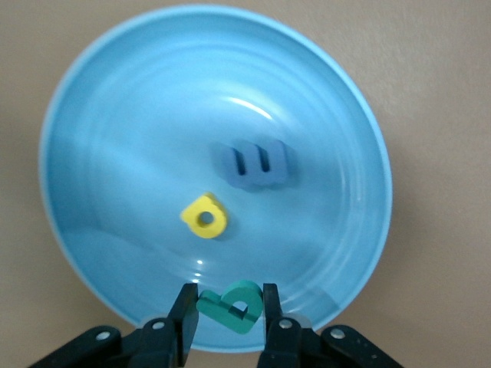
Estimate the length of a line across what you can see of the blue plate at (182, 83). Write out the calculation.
Actual size ≈ 19.1 cm
Opposite edges: (40, 162), (389, 170)
Apparent size = √((389 − 40)² + (170 − 162)²) = 349 px
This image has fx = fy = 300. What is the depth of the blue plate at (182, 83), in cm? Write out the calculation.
Depth = focal length × actual size ÷ apparent size = 300 × 19.1 ÷ 349 = 16.4 cm
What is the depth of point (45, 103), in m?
0.191
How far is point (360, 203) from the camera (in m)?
0.160
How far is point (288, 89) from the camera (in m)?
0.157
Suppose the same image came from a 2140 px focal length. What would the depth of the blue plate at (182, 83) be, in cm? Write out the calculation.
Depth = focal length × actual size ÷ apparent size = 2140 × 19.1 ÷ 349 = 117.1 cm
